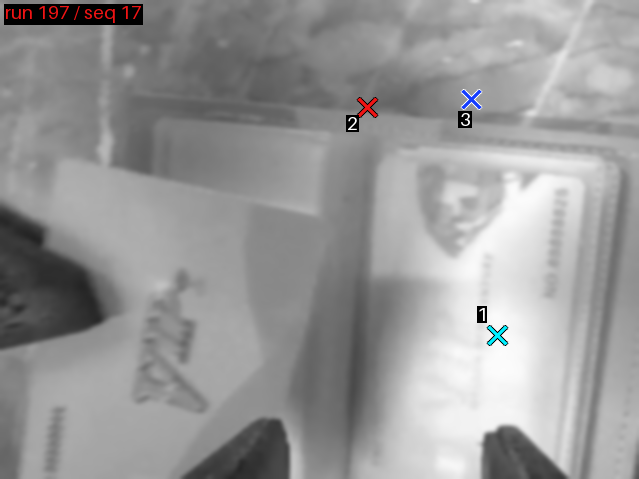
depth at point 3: 0.21m
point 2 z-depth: 0.22m
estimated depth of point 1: 0.20m
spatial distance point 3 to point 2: 0.03m
